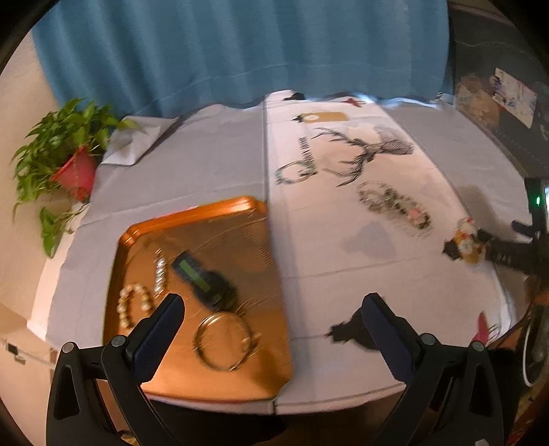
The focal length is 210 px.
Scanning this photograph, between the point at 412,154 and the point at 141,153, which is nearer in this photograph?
the point at 412,154

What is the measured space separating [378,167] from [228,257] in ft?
0.906

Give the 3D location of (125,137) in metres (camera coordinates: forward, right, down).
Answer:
(0.429, -0.404, -0.262)

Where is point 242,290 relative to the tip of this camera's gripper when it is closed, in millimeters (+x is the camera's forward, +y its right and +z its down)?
(99, -34, 29)

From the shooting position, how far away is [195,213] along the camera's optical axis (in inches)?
11.84

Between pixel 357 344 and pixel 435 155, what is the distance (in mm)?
390

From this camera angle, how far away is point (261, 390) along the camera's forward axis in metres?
0.162

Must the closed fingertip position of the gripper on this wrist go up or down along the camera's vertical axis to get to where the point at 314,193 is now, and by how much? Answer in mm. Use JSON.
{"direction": "up", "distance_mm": 92}

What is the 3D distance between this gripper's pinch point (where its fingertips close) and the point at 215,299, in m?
0.089

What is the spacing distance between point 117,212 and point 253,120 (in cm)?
39.0

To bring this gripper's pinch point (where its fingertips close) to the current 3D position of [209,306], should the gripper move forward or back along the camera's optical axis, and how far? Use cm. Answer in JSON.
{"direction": "forward", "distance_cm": 7.2}

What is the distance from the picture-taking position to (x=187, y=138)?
49.1 centimetres

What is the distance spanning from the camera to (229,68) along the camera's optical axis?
0.429 m

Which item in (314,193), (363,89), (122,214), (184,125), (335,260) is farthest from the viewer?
(184,125)

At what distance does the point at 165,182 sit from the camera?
0.385 meters

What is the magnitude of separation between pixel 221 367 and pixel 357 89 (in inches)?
26.84

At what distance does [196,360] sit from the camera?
0.187 metres

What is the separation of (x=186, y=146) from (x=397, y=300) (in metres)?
0.526

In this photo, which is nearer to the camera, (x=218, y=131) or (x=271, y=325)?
(x=271, y=325)

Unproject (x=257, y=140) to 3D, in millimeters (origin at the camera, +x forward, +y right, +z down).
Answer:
(412, -33, -194)

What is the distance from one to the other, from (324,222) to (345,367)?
0.175 meters

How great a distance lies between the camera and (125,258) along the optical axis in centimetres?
28.4

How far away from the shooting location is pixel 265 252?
25.4cm

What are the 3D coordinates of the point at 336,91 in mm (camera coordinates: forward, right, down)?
(472, 176, -393)

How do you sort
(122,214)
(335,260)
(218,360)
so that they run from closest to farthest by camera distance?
(218,360) → (335,260) → (122,214)

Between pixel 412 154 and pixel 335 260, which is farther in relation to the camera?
pixel 412 154

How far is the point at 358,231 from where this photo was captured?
24.9 centimetres
